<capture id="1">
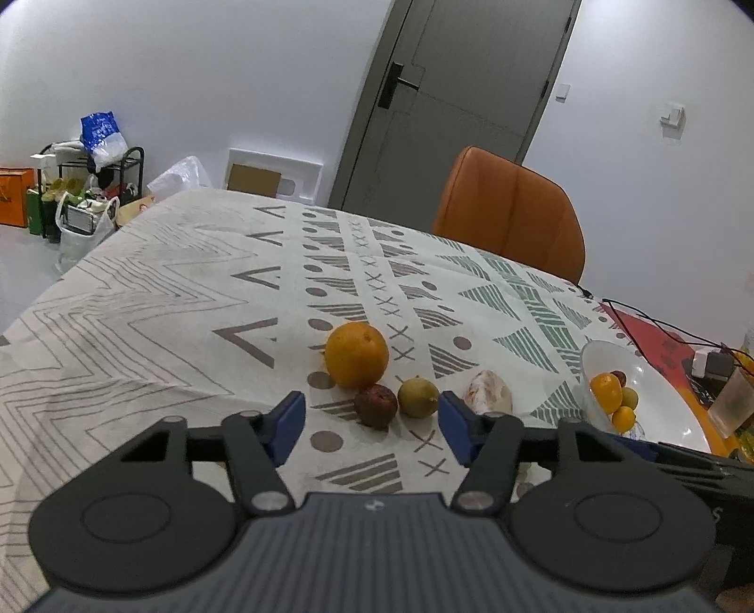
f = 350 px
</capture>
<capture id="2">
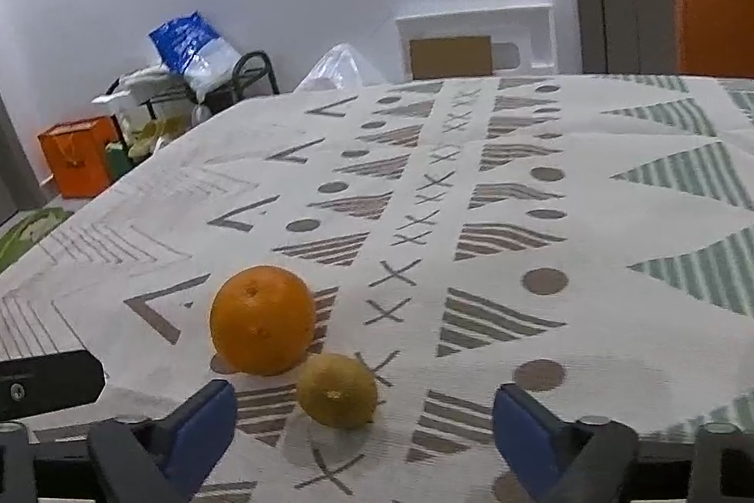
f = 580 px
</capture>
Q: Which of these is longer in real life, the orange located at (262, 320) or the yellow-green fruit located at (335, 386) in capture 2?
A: the orange
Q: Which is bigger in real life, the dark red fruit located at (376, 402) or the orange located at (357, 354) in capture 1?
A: the orange
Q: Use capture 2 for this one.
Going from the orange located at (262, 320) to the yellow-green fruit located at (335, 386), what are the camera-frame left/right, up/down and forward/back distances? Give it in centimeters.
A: right: 2.8 centimetres, then down: 1.8 centimetres, then back: 2.4 centimetres
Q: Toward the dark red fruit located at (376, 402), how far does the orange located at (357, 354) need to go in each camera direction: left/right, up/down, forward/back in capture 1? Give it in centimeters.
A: right: 1.1 centimetres, then down: 2.7 centimetres, then back: 0.9 centimetres
